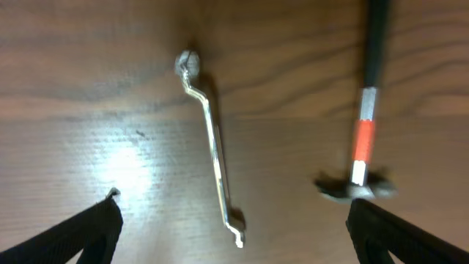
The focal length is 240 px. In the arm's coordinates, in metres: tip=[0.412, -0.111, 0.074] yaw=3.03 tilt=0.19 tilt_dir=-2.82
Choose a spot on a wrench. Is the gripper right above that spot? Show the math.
Wrench: pixel (187, 62)
Spot straight below the gripper: (213, 139)
Error right in the picture ≈ -0.015 m
Error up in the picture ≈ 0.055 m
Picture right, in the arm's axes = (cos(yaw), sin(yaw)) = (cos(3.03), sin(3.03)) = (-0.994, 0.111)
Picture up, in the arm's axes = (-sin(yaw), cos(yaw)) = (-0.111, -0.994)
Move = error right · picture right + error up · picture up = -0.015 · (-0.994, 0.111) + 0.055 · (-0.111, -0.994) = (0.009, -0.056) m
Goal = tip + move = (0.412, -0.111) + (0.009, -0.056) = (0.421, -0.167) m
Distance to move = √(0.009² + (-0.056)²) = 0.057 m
Lined up (within 0.02 m)? 0.057 ≥ 0.02, so no
